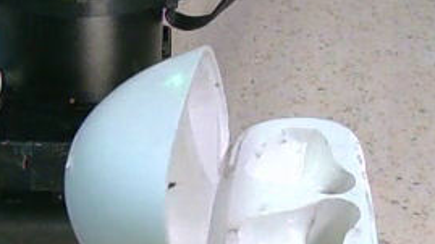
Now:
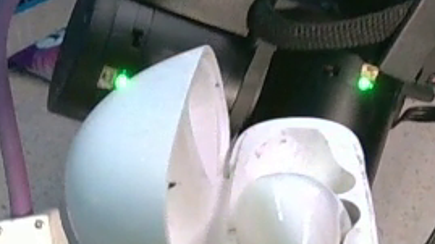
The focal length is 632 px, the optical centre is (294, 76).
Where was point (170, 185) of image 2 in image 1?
on the gripper
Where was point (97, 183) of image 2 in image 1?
on the gripper
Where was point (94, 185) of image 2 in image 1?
on the gripper
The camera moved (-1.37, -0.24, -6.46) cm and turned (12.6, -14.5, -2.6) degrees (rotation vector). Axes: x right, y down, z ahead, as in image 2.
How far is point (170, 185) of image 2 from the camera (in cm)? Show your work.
Match in image 1: it moves with the camera, so can't triangulate
Depth ≈ 6.6 cm
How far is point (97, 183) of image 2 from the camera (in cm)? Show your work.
Match in image 1: it moves with the camera, so can't triangulate
Depth ≈ 6.7 cm
